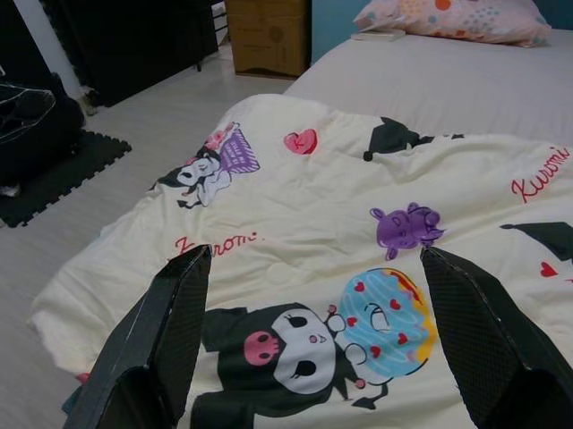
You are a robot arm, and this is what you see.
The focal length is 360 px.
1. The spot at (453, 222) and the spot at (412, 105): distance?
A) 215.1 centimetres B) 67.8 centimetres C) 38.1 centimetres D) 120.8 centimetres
C
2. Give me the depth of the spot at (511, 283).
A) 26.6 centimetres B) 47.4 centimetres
B
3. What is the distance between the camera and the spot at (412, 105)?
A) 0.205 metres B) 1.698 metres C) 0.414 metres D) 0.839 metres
D
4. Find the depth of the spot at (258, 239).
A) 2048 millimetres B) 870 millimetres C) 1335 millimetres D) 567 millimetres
D
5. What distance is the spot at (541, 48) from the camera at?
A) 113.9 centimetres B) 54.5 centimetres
A
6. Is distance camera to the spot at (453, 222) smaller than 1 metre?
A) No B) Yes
B
